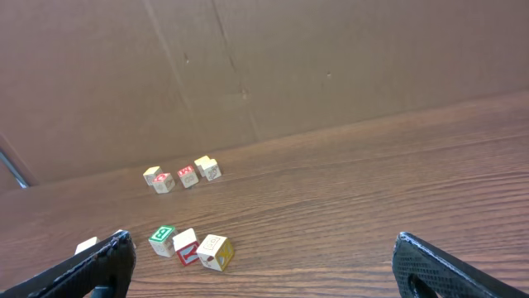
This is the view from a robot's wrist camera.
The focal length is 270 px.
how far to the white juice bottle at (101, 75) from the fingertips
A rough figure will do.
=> The camera can't see the white juice bottle from here.
